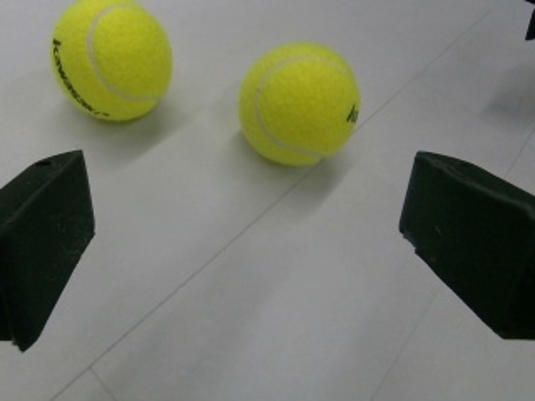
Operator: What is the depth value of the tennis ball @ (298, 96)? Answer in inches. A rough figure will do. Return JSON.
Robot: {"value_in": 7}
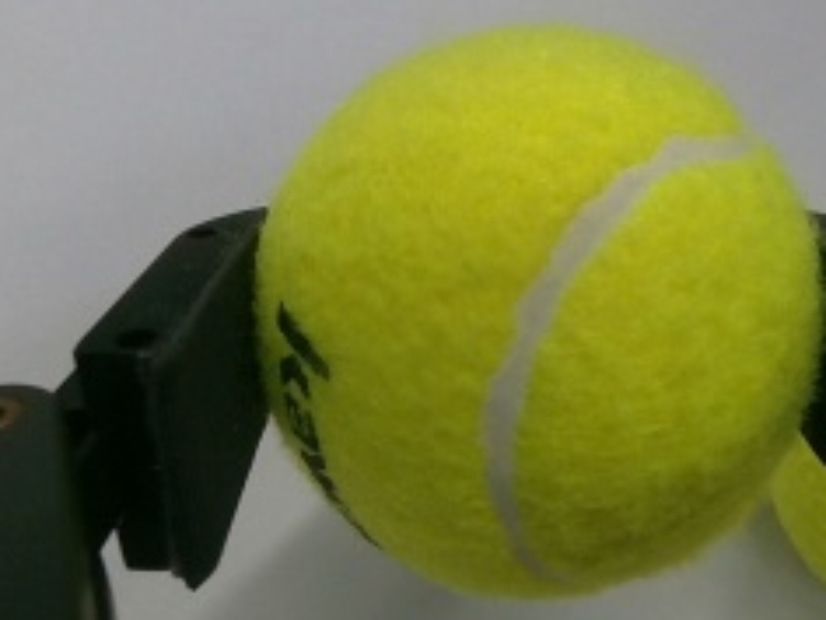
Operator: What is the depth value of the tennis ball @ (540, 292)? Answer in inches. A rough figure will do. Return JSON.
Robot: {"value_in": 3}
